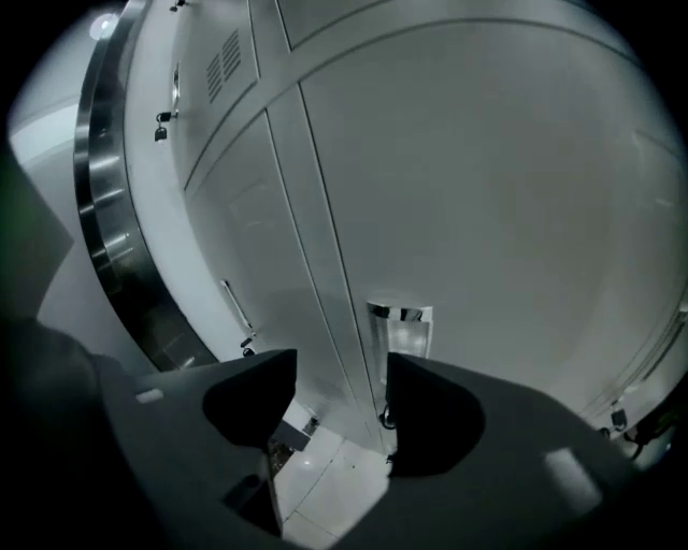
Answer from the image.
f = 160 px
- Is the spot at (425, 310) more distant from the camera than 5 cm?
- yes
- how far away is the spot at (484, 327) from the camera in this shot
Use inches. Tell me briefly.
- The spot at (484, 327) sits 3.4 in from the camera.
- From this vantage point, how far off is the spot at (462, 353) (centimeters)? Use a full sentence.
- The distance from the camera to the spot at (462, 353) is 10.3 cm.
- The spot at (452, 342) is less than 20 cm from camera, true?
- yes
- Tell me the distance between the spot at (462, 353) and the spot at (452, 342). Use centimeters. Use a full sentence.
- The segment joining the spot at (462, 353) and the spot at (452, 342) has a length of 1.9 cm.
